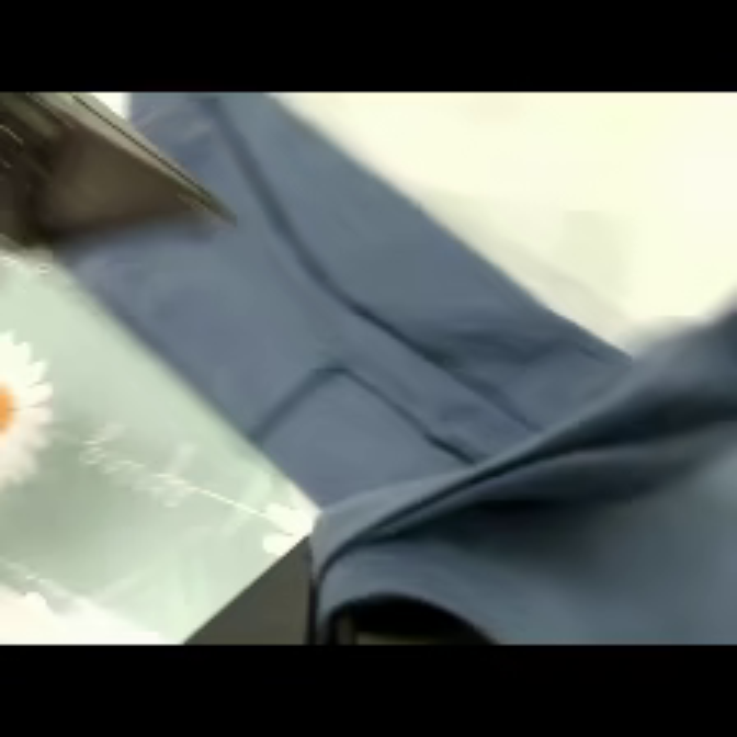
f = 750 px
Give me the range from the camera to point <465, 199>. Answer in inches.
16.9 in.
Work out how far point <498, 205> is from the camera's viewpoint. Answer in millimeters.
420 mm.
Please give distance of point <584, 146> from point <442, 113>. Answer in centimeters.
8.3 cm.
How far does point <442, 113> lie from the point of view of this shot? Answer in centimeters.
43.4 cm.
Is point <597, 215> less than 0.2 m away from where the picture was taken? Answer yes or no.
No.
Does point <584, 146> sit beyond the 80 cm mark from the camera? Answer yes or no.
No.
